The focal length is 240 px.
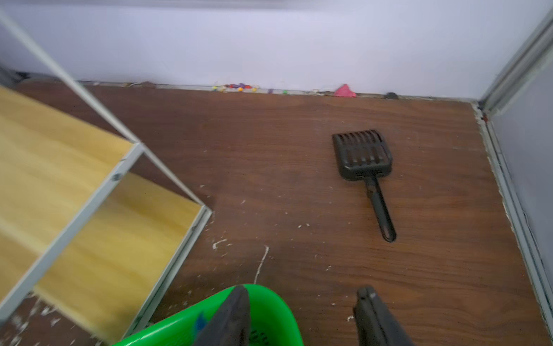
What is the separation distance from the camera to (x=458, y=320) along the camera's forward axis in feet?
1.08

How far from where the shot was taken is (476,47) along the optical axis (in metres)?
0.42

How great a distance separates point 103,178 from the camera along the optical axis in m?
0.25

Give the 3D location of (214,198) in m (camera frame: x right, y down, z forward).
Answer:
(-0.112, 0.043, 0.459)

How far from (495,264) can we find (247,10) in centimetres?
59.3

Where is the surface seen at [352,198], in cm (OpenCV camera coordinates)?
(14.1, 4.3, 42.9)

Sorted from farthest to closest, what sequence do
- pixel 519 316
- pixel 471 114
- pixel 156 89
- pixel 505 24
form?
pixel 156 89, pixel 471 114, pixel 505 24, pixel 519 316

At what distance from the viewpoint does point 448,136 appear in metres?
0.47

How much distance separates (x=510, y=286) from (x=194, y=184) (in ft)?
1.82

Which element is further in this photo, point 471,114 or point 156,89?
point 156,89

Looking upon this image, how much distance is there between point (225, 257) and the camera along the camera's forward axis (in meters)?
0.41

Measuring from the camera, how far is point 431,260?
14.46 inches

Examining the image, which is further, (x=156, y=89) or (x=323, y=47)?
(x=156, y=89)

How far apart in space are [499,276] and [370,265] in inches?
7.97

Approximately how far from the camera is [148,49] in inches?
21.25

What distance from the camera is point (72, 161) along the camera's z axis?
0.859 feet

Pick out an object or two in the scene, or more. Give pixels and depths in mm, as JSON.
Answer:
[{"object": "flat black scoop", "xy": [363, 155], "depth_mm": 427}, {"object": "green basket", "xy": [180, 332], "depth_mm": 297}]

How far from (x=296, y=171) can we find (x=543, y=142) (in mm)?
441
